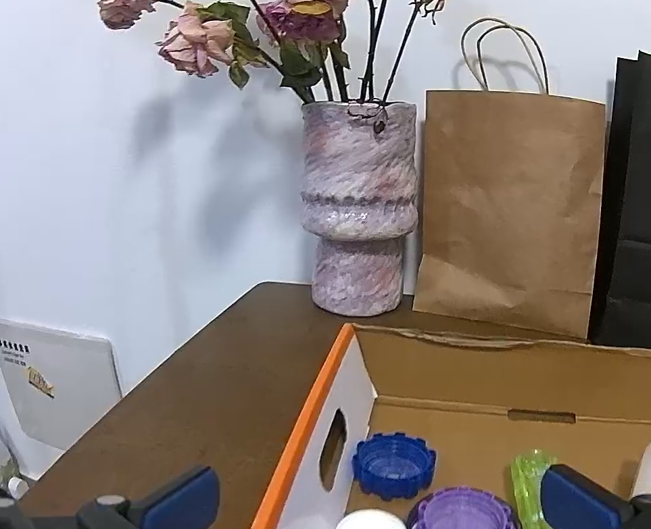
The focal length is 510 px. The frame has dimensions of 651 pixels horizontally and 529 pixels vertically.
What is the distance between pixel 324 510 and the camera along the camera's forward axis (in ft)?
0.84

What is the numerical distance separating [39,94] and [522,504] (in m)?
0.96

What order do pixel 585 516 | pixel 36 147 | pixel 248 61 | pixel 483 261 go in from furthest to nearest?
pixel 36 147 > pixel 483 261 > pixel 248 61 > pixel 585 516

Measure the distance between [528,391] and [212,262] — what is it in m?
0.53

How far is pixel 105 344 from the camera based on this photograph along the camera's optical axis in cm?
89.3

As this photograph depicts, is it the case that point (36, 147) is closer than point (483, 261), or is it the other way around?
point (483, 261)

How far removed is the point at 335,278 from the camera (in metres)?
0.58

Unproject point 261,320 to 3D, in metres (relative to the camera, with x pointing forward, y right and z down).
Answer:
(0.584, -0.074, 0.064)

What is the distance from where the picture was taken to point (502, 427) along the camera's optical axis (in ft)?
1.21

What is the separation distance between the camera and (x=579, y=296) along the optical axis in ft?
1.71

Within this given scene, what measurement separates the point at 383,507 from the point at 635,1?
0.62 m

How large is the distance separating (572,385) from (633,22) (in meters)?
0.45

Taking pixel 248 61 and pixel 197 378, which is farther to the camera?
pixel 248 61

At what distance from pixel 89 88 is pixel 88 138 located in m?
0.09

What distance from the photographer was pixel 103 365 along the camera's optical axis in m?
0.91

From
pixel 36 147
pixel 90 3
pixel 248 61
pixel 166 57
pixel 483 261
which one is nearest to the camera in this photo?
pixel 166 57

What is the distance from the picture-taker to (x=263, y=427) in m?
0.39

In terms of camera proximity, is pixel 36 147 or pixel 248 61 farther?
pixel 36 147

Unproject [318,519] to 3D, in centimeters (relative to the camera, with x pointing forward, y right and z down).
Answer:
(24.7, -0.6, 13.6)

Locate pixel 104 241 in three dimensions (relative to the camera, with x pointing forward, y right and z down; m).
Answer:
(0.832, -0.389, -0.051)

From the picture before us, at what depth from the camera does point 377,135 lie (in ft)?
1.68

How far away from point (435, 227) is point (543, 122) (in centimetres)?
18.0

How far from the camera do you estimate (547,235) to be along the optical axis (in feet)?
1.72
